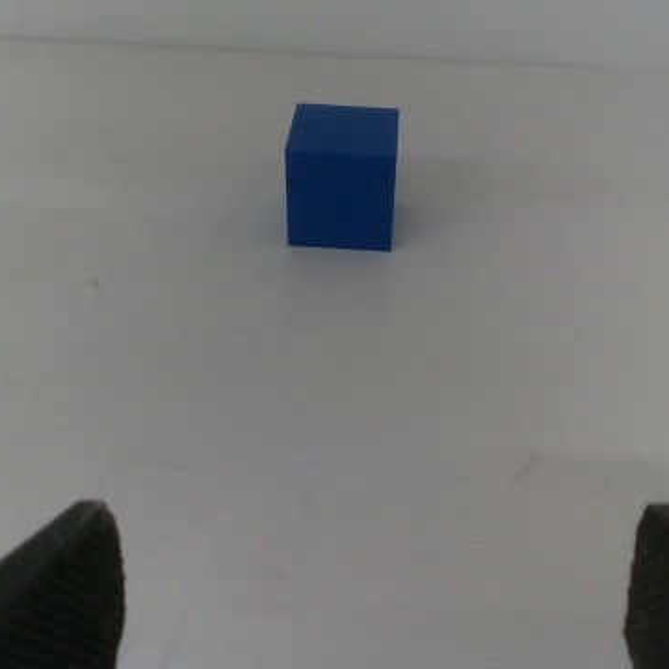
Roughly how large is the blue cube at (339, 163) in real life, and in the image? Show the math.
True size ~ 7.0 cm
Edge pixels: (335, 248), (343, 107)
Size in pixels = sqrt((343 - 335)**2 + (248 - 107)**2) = 141 px
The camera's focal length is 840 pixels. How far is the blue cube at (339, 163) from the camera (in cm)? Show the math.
Depth = focal length * true size / size in pixels = 840 * 7.0 / 141 = 41.7 cm
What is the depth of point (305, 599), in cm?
26.2
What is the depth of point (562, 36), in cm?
61.6
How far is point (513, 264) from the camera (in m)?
0.413
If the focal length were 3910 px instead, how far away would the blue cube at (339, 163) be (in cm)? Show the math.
Depth = focal length * true size / size in pixels = 3910 * 7.0 / 141 = 194.1 cm
